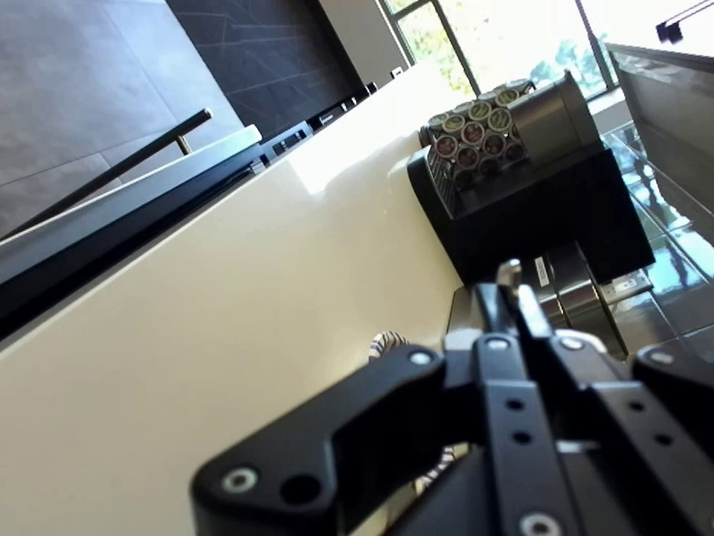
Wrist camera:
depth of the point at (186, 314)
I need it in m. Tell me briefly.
0.328 meters from the camera.
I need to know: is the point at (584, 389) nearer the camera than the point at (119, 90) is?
Yes
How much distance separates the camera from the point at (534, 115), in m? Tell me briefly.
Roughly 0.980 meters.
